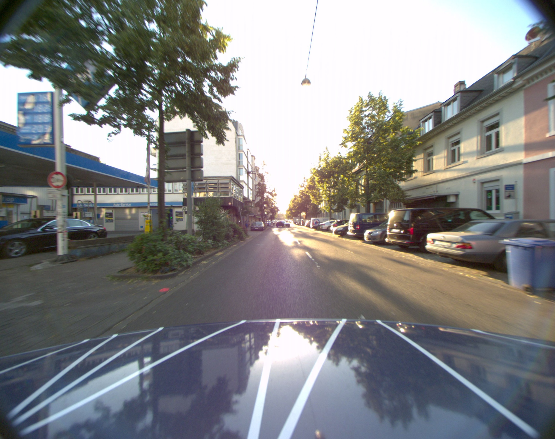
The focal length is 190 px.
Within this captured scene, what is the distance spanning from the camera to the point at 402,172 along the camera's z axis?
56.6 feet

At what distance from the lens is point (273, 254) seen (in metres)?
9.37

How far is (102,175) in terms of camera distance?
11299 millimetres

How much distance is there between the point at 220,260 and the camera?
27.4ft

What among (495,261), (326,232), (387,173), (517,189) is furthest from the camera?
(326,232)

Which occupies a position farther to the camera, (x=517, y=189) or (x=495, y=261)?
(x=517, y=189)

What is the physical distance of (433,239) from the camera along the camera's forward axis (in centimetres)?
641

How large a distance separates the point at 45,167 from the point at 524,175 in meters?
23.6

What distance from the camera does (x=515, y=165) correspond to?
10093 mm

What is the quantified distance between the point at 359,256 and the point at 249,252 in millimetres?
5310

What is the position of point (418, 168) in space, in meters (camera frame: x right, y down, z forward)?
(12.39, -4.72, 17.28)

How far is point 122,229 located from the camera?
86.8ft

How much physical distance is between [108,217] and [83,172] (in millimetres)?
19899

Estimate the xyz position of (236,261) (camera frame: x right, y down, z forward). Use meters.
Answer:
(-1.72, 1.63, 7.93)

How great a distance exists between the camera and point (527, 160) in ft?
31.7

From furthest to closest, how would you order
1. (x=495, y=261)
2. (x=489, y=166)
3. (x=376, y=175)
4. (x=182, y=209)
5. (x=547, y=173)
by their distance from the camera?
(x=182, y=209)
(x=376, y=175)
(x=489, y=166)
(x=547, y=173)
(x=495, y=261)

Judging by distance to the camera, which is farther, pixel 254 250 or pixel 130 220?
pixel 130 220

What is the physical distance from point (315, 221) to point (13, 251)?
2838cm

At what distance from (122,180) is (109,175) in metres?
1.00

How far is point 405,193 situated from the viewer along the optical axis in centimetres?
1548

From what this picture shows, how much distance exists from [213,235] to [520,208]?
1568 cm

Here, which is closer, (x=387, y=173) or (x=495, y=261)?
(x=495, y=261)

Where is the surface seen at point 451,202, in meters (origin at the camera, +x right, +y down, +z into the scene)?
(12.03, -1.31, 13.57)
